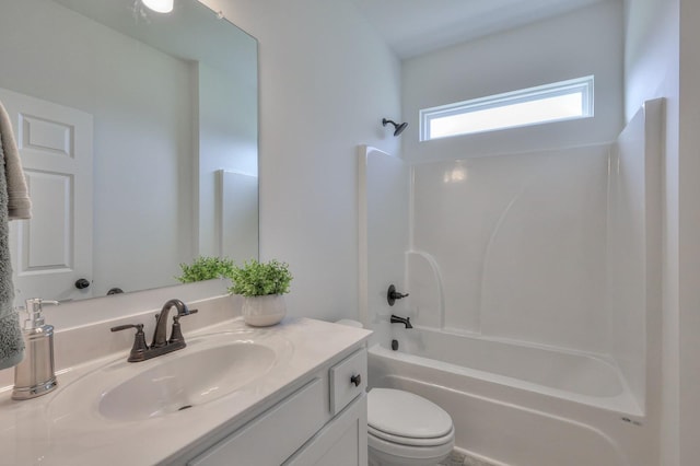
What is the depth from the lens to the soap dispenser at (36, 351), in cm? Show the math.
Edge pixels: (39, 298), (30, 399)
Physical span parallel to the image plane ≈ 21.6 cm
Span in the image = √((39 − 30)² + (399 − 298)²) = 101 px
Focal length ≈ 300 px
Distance from the camera = focal length × physical span ÷ span in the image = 300 × 21.6 ÷ 101 = 64.2 cm
